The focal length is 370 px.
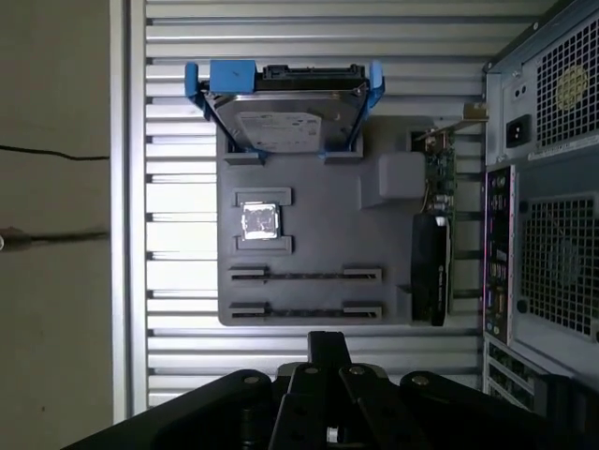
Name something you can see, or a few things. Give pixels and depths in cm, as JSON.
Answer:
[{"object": "computer case", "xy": [543, 280], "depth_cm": 27.8}, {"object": "tabletop", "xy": [179, 280], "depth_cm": 37.6}, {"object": "ram", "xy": [305, 276], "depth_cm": 36.6}]

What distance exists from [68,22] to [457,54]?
1298 mm

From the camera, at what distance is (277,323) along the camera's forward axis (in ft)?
1.21

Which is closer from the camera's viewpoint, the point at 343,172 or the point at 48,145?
the point at 343,172

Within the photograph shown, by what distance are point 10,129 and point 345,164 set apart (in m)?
1.31

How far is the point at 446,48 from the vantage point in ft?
1.21

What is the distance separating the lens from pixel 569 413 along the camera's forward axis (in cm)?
23.0

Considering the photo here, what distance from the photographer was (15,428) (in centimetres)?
122.3

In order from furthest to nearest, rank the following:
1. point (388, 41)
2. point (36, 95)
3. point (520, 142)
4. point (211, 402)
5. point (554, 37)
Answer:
point (36, 95) > point (388, 41) > point (520, 142) > point (554, 37) > point (211, 402)

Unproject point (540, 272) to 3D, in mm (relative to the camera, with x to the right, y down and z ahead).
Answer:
(182, 33, 277)

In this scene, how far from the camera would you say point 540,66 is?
29.8 cm

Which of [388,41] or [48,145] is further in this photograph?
[48,145]

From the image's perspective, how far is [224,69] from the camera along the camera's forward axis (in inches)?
8.43

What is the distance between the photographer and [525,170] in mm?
297

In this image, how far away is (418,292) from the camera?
1.049 feet

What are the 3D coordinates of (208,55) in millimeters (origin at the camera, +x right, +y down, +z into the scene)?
(-93, -175, 372)

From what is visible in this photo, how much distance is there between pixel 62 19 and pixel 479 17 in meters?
1.32

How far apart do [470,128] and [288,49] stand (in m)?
0.20
